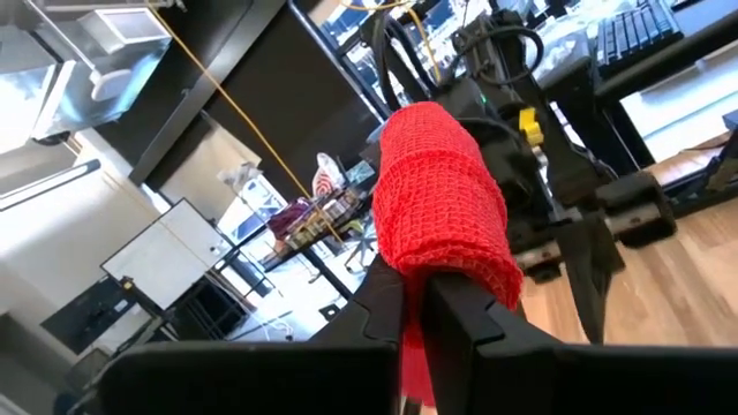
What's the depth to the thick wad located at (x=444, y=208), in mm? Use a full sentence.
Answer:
The distance between the lens and the thick wad located at (x=444, y=208) is 98mm.
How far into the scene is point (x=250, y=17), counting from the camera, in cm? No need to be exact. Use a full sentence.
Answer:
Point (x=250, y=17) sits 326cm from the camera.
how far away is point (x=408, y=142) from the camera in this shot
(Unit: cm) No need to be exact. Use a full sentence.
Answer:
The range from the camera to point (x=408, y=142) is 13cm.
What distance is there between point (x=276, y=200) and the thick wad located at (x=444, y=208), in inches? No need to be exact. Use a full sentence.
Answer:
The 3D distance between point (x=276, y=200) and the thick wad located at (x=444, y=208) comes to 159in.
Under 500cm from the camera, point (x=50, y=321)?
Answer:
yes
